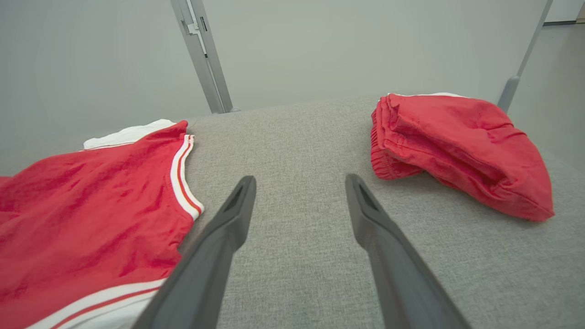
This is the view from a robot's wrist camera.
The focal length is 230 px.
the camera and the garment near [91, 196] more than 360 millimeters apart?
no

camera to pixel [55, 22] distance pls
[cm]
54.8 centimeters

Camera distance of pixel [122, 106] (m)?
0.703 meters

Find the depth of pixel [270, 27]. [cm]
60.6 centimeters

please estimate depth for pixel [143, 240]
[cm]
18.1 centimeters

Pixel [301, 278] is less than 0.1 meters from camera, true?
no

